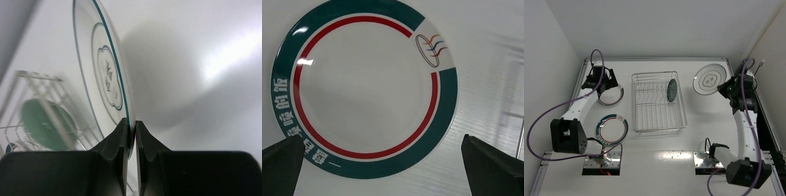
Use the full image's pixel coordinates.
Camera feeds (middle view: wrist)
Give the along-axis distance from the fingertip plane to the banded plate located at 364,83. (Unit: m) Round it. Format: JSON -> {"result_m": 0.13}
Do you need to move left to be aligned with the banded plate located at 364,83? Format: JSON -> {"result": true}
